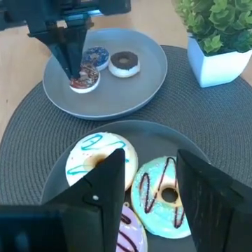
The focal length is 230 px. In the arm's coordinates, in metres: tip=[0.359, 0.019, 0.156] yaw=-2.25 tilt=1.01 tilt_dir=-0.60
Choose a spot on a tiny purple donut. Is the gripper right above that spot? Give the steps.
Tiny purple donut: at (96, 57)
Where the gripper would land: (159, 228)
Offset right in the image ≈ -0.085 m
Offset up in the image ≈ 0.262 m
Image right, in the arm's axes = (cos(yaw), sin(yaw)) = (cos(-2.25), sin(-2.25)) = (-0.628, -0.778)
Image up, in the arm's axes = (-sin(yaw), cos(yaw)) = (0.778, -0.628)
Move = offset right × image right + offset up × image up = -0.085 × (-0.628, -0.778) + 0.262 × (0.778, -0.628) = (0.257, -0.098) m
Target = tip + move = (0.359, 0.019) + (0.257, -0.098) = (0.616, -0.079) m
Distance to move = √(0.257² + (-0.098)²) = 0.275 m
Lined up (within 0.02 m)? 0.275 ≥ 0.02, so no
